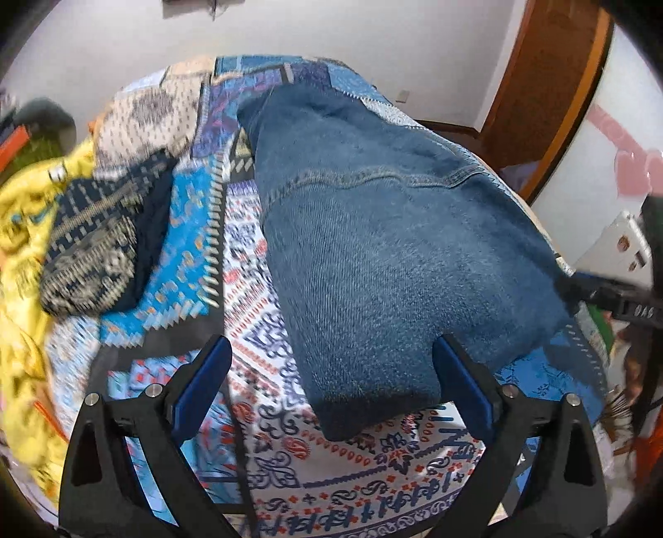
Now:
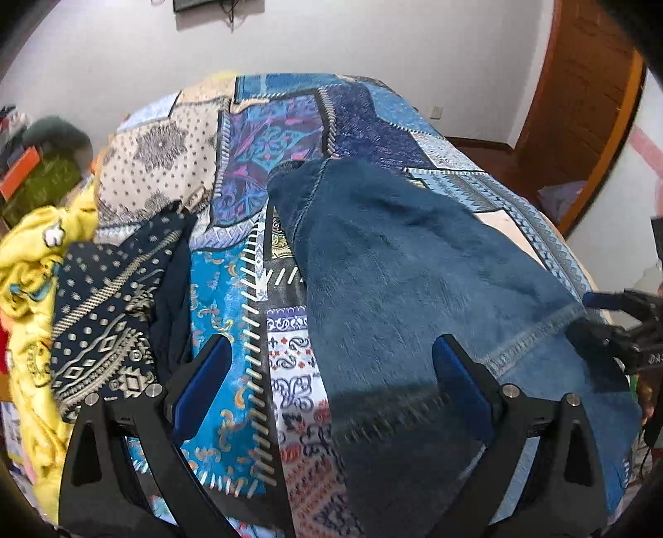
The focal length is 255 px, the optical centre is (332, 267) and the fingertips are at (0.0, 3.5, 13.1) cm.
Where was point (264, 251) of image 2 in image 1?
[230, 154]
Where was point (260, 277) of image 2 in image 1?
[225, 165]
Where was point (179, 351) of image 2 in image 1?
[158, 229]
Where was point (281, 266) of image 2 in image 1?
[241, 158]
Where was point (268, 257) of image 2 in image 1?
[233, 157]
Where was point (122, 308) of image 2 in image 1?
[115, 209]
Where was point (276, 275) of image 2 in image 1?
[237, 164]
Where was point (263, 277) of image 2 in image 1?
[228, 166]
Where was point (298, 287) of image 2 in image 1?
[252, 170]
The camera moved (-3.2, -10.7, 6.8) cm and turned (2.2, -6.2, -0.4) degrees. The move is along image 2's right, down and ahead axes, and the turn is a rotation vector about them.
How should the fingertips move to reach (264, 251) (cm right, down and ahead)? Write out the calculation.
Same point in image 1: (230, 154)
Lens distortion: too large to triangulate
Estimated depth: about 19.9 cm
Right of the camera = (x - centre x) * depth / focal length = (264 - 332) * 19.9 / 255 = -5.3 cm
Down from the camera = (y - centre y) * depth / focal length = (251 - 267) * 19.9 / 255 = -1.2 cm
From the fingertips = (right, down, depth) - fingertips = (-5.3, -1.2, 19.9) - (0.0, 3.5, 13.1) = (-5.3, -4.7, 6.8) cm
Would the fingertips close on that exact spot? no
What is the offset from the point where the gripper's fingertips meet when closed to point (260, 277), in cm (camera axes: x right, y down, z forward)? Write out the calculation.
Same point in image 1: (225, 165)
Lens distortion: too large to triangulate
Estimated depth: about 18.7 cm
Right of the camera = (x - centre x) * depth / focal length = (260 - 332) * 18.7 / 255 = -5.3 cm
Down from the camera = (y - centre y) * depth / focal length = (277 - 267) * 18.7 / 255 = 0.7 cm
From the fingertips = (right, down, depth) - fingertips = (-5.3, 0.7, 18.7) - (0.0, 3.5, 13.1) = (-5.3, -2.8, 5.6) cm
Would the fingertips close on that exact spot? no
